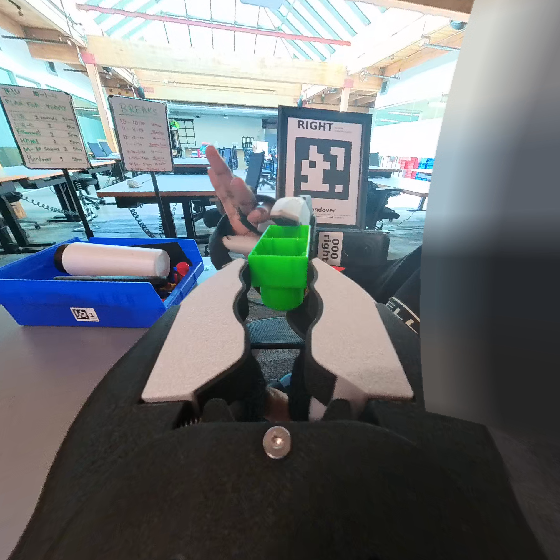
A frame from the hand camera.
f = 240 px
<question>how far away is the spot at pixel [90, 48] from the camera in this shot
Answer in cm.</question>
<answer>471.8 cm</answer>
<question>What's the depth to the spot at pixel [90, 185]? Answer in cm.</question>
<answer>425.1 cm</answer>
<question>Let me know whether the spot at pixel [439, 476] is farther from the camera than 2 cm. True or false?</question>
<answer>true</answer>
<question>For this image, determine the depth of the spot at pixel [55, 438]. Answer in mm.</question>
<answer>265 mm</answer>
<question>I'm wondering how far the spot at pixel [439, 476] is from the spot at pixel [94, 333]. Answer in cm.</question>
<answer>51.6 cm</answer>
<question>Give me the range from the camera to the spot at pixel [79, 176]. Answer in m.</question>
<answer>3.504 m</answer>
